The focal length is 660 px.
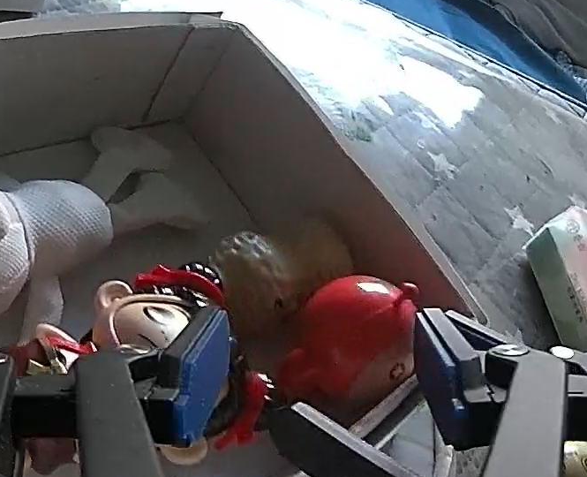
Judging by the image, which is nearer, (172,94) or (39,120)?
(39,120)

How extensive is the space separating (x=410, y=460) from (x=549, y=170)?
332 mm

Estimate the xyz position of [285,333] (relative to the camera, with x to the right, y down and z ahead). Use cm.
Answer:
(-0.3, 3.9, 26.7)

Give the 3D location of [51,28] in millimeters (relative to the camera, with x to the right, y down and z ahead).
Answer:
(-97, -81, 238)

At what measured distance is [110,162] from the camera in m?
0.279

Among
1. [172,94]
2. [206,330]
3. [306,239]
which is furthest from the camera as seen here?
[172,94]

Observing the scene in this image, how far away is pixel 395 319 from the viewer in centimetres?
23.8

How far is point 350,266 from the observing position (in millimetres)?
292

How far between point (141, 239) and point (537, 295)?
0.263 meters

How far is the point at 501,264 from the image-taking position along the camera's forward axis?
0.413 meters

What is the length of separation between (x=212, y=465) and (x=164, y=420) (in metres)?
0.146

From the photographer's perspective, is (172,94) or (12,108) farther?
(172,94)

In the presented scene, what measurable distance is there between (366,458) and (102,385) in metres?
0.083

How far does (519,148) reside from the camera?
0.527m

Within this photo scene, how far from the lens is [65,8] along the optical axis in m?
0.357

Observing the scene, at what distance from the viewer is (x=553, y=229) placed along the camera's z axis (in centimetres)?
40.5

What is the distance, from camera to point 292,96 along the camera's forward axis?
30.0cm
